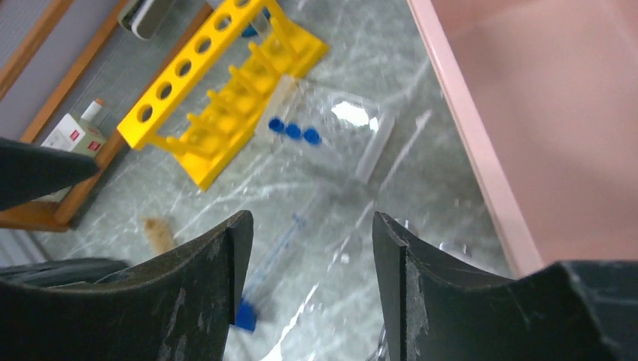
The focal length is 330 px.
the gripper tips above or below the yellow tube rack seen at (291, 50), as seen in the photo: below
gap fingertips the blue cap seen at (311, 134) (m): 0.147
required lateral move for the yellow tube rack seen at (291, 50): left
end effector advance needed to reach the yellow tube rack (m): 0.275
